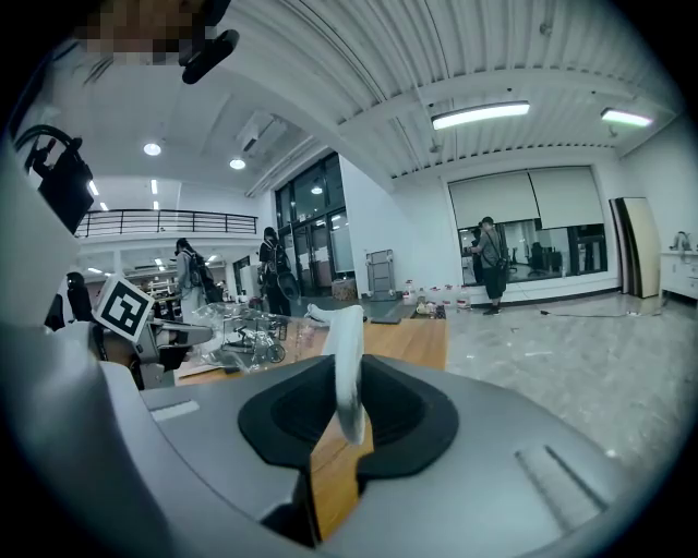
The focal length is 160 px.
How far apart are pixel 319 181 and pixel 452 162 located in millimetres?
3809

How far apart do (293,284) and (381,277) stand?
185.1cm

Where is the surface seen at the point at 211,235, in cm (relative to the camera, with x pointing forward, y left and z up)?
(472.2, 503.5, 140.8)

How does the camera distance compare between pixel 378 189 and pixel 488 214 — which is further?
pixel 378 189

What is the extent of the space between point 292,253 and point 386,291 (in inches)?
146.61

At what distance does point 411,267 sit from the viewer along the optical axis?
316.7 centimetres

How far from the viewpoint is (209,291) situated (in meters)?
1.764

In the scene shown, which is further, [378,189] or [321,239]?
[321,239]

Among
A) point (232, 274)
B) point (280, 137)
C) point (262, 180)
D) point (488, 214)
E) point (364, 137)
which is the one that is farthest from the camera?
point (232, 274)

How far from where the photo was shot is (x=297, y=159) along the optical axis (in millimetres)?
4527

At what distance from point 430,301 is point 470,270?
38.09 inches

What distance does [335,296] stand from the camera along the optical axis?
4.121 meters

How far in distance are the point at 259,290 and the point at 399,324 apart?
669.4cm

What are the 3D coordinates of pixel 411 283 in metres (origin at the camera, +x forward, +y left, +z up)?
(3.133, -1.171, -0.168)

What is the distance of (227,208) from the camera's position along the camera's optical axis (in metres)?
5.170

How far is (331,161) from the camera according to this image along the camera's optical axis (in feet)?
14.513

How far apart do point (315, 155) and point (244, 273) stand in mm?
5339

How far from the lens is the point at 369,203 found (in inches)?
139.15

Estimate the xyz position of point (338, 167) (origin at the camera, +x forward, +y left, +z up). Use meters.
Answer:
(4.292, 0.399, 3.162)

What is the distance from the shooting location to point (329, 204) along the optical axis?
179.01 inches

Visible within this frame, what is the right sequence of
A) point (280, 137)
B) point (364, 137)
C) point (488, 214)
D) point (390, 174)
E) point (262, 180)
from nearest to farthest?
1. point (364, 137)
2. point (488, 214)
3. point (390, 174)
4. point (280, 137)
5. point (262, 180)

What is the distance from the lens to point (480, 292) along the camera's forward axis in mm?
2486
